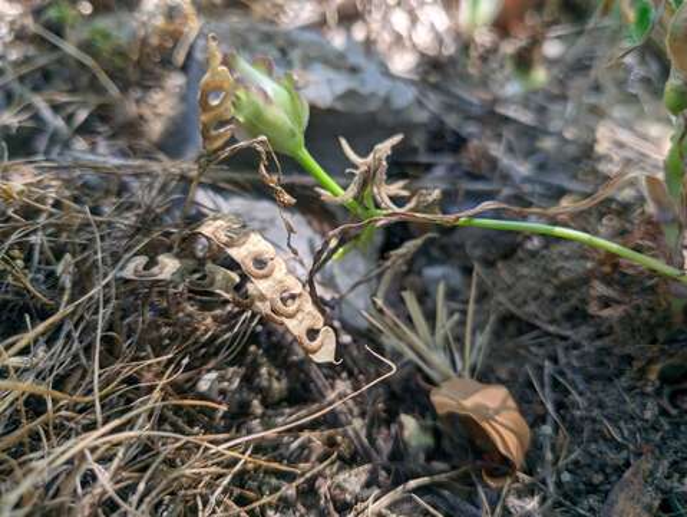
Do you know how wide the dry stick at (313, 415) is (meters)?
roughly 0.001 m

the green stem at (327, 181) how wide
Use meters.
roughly 0.002 m

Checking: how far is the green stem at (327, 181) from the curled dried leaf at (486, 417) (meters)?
roughly 0.048 m

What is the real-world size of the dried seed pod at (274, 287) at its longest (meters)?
roughly 0.030 m

